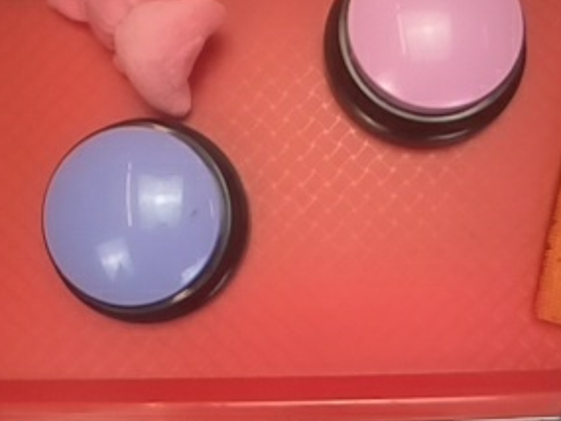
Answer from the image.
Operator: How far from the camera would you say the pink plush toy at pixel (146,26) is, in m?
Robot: 0.266 meters
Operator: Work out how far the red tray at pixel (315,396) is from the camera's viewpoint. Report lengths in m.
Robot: 0.273 meters
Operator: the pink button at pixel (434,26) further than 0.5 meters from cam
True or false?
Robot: false
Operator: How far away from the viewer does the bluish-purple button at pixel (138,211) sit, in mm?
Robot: 264 millimeters
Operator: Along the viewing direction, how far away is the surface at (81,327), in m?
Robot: 0.291 meters
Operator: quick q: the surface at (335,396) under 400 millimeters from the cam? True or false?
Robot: true
